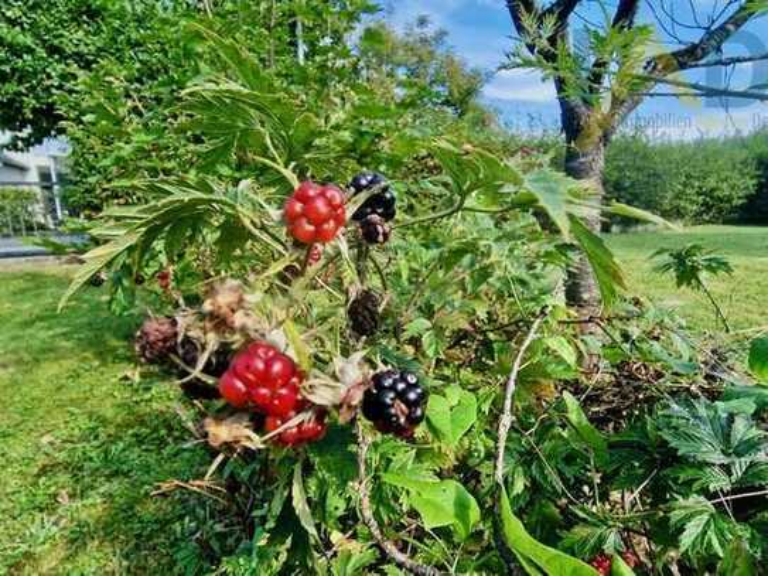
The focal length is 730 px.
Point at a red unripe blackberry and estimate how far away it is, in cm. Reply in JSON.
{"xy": [262, 381], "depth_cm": 22.4}
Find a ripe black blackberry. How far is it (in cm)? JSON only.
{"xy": [395, 402], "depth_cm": 25.5}
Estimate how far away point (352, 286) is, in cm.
28.6
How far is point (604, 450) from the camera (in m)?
0.334
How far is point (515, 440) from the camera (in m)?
0.362
